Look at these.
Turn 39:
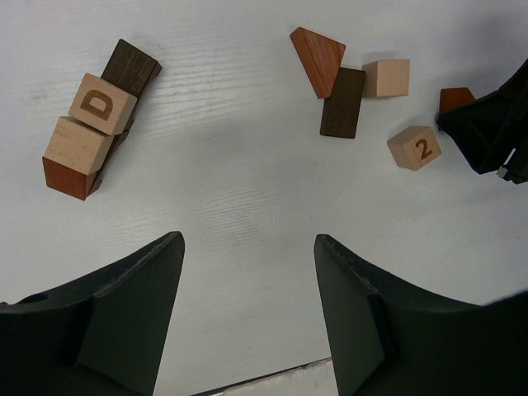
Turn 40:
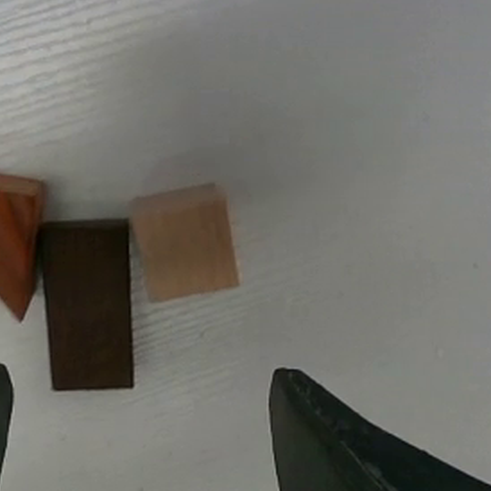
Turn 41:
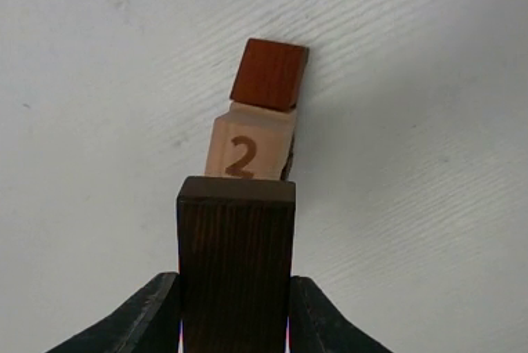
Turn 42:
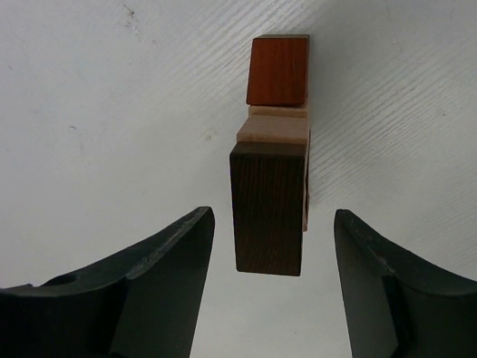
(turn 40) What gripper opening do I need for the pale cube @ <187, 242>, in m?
0.030
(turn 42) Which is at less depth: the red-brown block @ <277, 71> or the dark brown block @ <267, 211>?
dark brown block
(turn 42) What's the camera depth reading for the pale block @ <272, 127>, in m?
0.159
